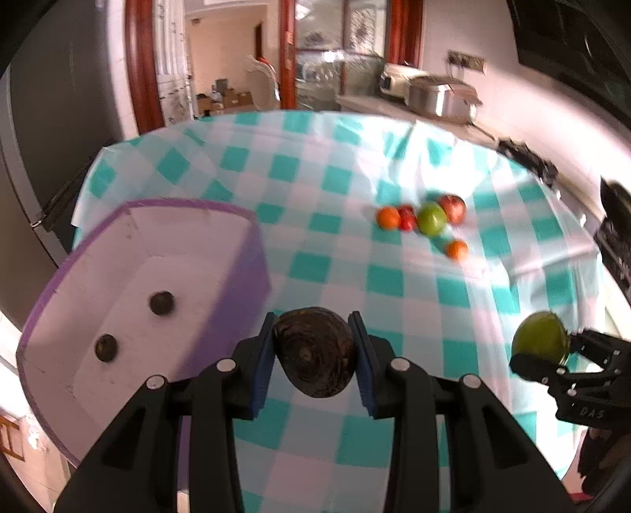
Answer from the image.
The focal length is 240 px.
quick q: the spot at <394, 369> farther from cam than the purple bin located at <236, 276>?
nope
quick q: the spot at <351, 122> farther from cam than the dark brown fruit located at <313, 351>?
yep
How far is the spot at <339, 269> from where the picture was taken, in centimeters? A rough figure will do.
approximately 37 cm
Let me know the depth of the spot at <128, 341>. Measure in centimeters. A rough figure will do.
approximately 26 cm
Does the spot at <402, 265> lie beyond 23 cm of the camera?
yep
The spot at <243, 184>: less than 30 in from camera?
yep
